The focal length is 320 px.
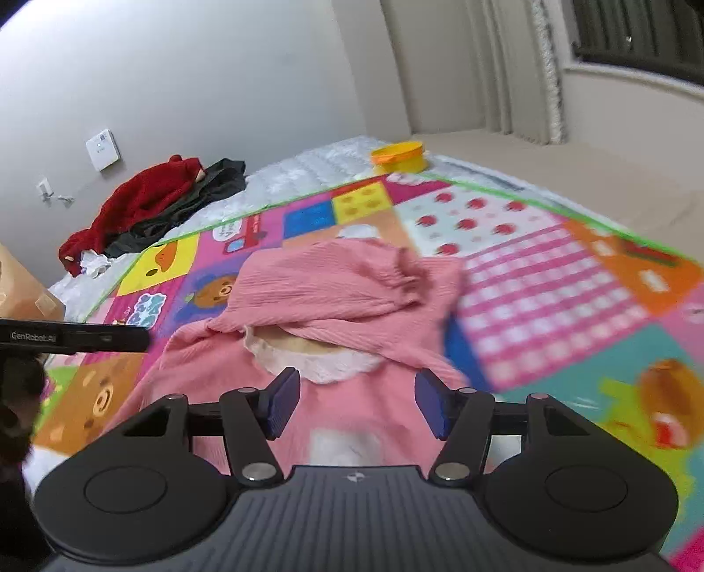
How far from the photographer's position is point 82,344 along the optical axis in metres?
0.225

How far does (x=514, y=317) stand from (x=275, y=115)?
133.0cm

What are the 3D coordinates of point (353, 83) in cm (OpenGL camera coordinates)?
(-1.4, 94.4, -123.1)

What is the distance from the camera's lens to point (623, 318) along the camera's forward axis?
24.4 cm

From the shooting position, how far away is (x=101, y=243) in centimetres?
88.0

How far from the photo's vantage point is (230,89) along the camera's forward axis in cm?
111.0

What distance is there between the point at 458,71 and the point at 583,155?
75.3 cm

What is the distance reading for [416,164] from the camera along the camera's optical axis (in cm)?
66.2

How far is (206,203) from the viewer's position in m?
0.972

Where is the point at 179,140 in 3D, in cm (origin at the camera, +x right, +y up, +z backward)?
(-75.6, 67.1, -114.6)

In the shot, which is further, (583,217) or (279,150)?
(279,150)

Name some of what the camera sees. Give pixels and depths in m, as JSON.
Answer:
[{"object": "red garment", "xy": [141, 198], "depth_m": 0.907}, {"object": "white bedding", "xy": [321, 165], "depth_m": 0.955}, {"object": "play mat", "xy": [550, 282], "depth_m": 0.309}, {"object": "white label", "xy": [343, 447], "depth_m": 0.226}, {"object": "dark garment", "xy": [189, 198], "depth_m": 0.935}, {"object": "yellow tub", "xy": [399, 157], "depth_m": 0.644}]

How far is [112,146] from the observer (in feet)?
3.321

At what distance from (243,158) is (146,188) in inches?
19.53

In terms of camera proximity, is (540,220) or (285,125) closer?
(540,220)

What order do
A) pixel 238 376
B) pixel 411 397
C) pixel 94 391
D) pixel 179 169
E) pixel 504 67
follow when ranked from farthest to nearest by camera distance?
pixel 504 67
pixel 179 169
pixel 94 391
pixel 238 376
pixel 411 397

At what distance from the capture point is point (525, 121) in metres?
1.190

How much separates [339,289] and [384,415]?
0.136 meters
